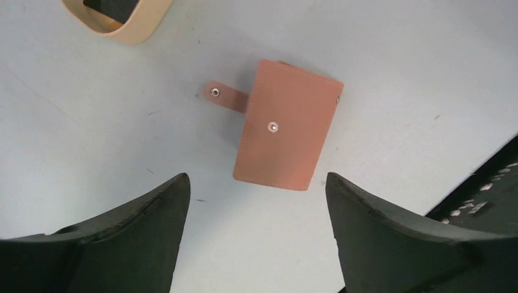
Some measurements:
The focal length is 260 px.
[request] Going sideways, which direction moves the gripper toward the card holder at x=288, y=107: right or left?
[1] left
[2] right
[reply] 2
[request] In the picture, would the card holder at x=288, y=107 be moved right or left to get to the beige oval tray at x=132, y=33?
[1] right
[2] left
[reply] 2
[request] To reach the beige oval tray at x=132, y=33 in this image, which way should the card holder at x=288, y=107 go vertically?
[1] up
[2] down
[reply] 1
